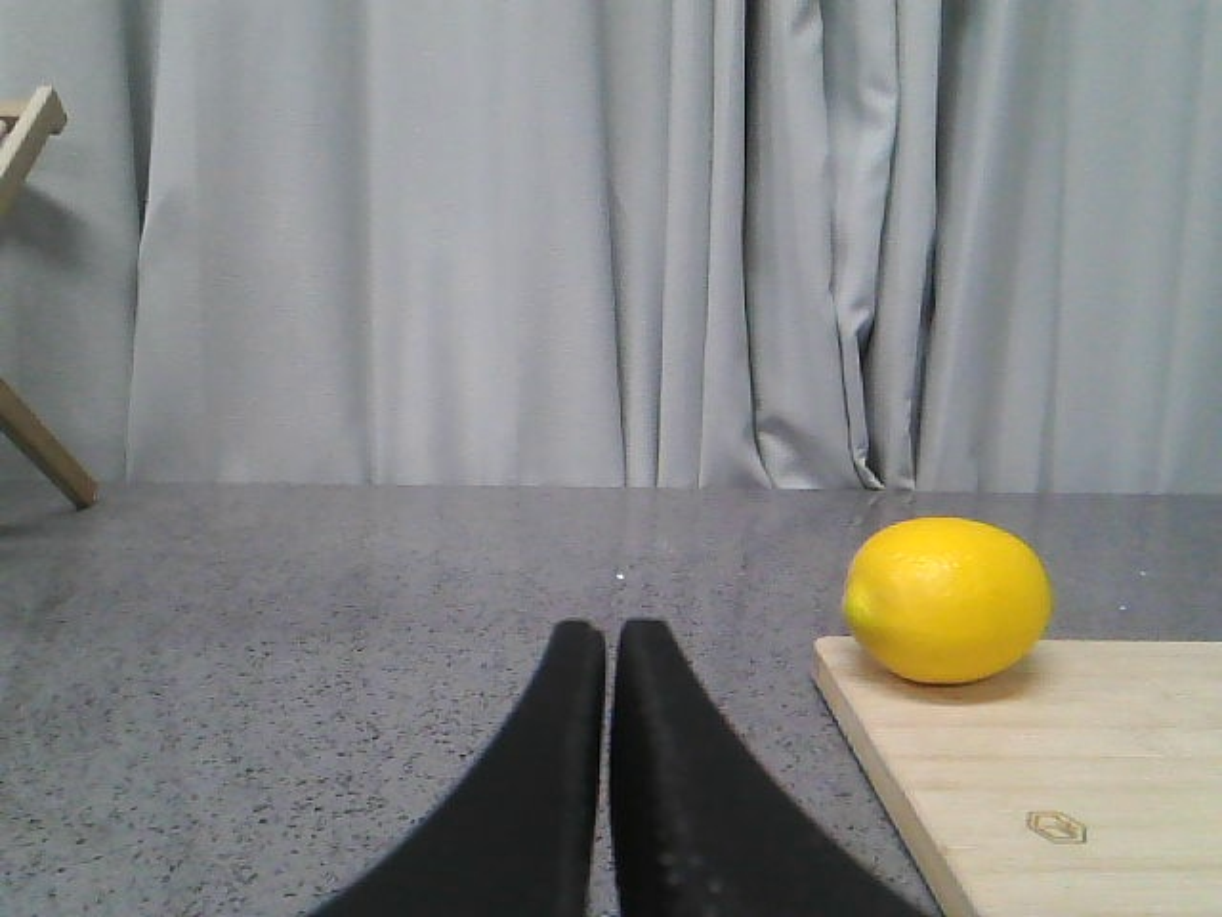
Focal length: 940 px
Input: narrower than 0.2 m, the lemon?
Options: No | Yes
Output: Yes
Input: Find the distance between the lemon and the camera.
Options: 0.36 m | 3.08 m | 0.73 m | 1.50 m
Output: 0.36 m
